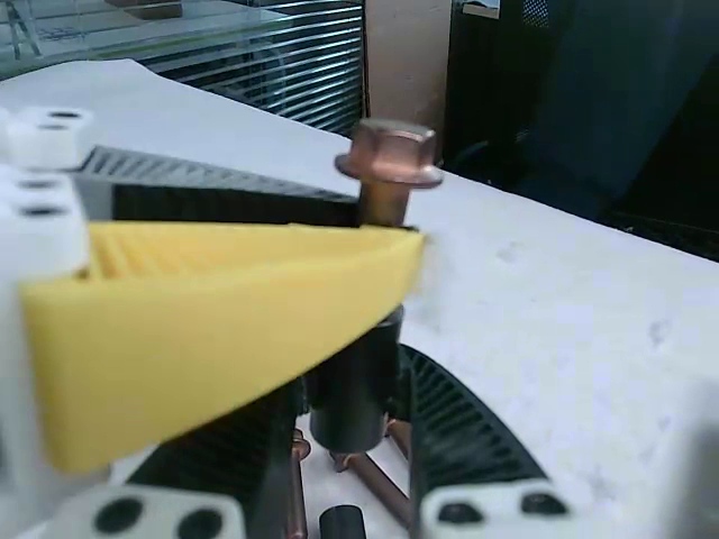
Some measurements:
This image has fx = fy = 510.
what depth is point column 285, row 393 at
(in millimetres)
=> The depth is 109 mm.
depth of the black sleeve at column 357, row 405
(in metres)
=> Around 0.117 m.
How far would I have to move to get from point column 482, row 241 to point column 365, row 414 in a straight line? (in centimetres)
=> ~26.9 cm
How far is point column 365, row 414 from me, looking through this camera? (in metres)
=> Its depth is about 0.119 m.
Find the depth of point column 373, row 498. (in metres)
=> 0.205 m, roughly.
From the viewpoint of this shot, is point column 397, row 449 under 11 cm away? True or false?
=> false
